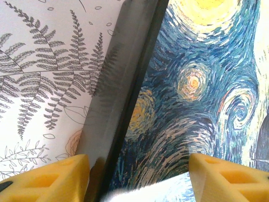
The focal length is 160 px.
> Tell me which way, left or right, the TCP should go for the box lid near column 202, row 84. Return JSON.
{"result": "right"}
> How far ahead of the fingertips, in the direction they point, is the box lid near column 202, row 84? In mm, please. Roughly is fine. Return JSON.
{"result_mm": 13}
> In the gripper frame, what's the up/down move from the current aim to the box lid near column 202, row 84? In mm, please. Roughly is fine. Return JSON. Positive means up.
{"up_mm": 42}
